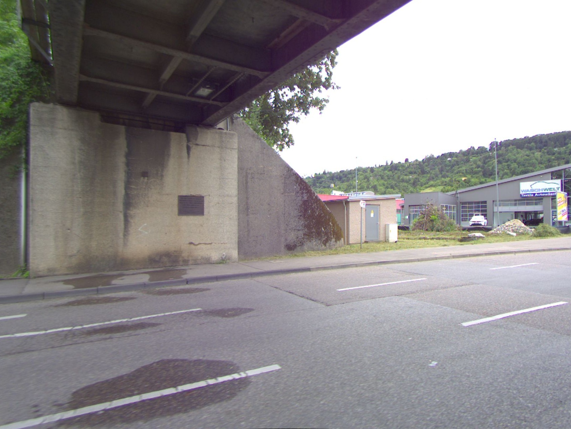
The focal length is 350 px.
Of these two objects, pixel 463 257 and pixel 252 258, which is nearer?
pixel 252 258

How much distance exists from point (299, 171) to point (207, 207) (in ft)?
17.7

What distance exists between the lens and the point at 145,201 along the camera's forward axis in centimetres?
1063

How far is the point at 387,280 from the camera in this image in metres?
8.31

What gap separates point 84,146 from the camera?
9.81m

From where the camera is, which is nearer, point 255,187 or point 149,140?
point 149,140

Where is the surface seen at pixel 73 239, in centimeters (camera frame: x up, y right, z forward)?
(-65, -578, 965)

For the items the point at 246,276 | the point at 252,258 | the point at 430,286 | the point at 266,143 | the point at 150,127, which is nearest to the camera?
the point at 430,286

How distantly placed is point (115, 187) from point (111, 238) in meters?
1.40

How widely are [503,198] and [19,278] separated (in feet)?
236

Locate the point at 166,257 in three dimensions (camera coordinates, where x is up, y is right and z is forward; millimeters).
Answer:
(-1273, -3695, 10980)

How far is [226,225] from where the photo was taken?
39.4 feet

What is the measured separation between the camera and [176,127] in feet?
39.5

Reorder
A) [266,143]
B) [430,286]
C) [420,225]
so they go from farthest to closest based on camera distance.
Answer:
[420,225]
[266,143]
[430,286]

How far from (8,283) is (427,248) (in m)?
14.2

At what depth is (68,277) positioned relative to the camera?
31.3 ft

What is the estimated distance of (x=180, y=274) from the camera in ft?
29.9

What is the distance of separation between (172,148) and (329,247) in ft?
25.3

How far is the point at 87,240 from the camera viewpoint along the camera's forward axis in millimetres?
9837

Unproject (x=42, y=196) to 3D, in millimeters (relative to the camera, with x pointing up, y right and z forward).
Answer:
(453, -6371, 9297)

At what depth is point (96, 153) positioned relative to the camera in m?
9.95

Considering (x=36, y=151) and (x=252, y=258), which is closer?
(x=36, y=151)

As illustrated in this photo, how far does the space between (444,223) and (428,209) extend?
201 centimetres
